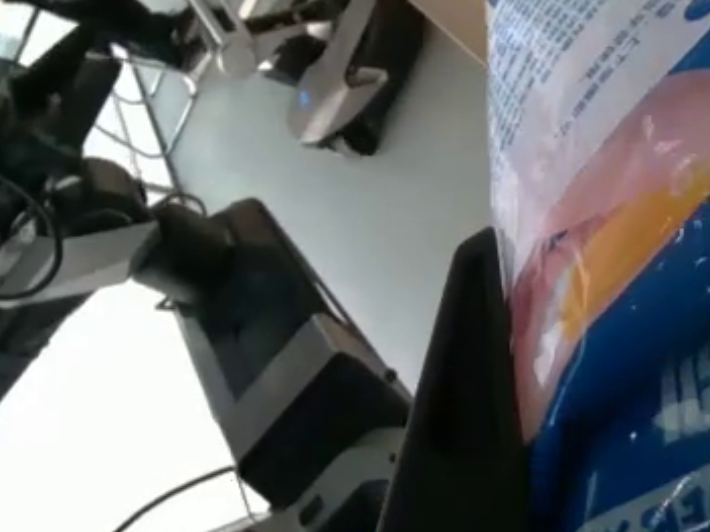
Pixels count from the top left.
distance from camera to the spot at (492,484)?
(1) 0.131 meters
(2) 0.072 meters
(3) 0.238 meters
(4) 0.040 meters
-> (2)
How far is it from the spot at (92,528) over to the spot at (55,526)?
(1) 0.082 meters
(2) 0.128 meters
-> (1)
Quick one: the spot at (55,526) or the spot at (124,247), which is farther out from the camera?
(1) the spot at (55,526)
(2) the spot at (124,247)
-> (1)
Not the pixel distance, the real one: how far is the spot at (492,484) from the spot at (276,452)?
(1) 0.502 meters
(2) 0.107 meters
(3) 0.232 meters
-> (1)
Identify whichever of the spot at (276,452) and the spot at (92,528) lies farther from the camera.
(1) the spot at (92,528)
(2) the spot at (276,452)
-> (1)
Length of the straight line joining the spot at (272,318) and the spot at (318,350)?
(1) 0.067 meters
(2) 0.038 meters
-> (1)
